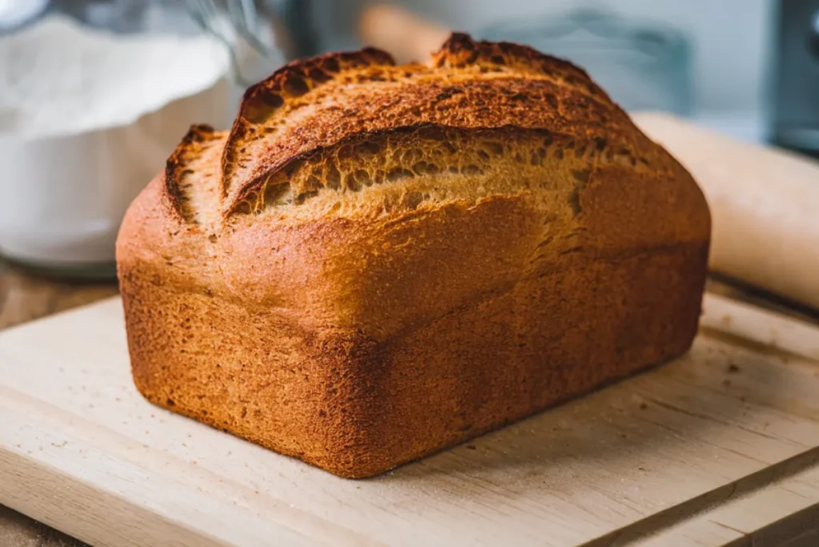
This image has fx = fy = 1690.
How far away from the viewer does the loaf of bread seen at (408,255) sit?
approx. 55.7 centimeters
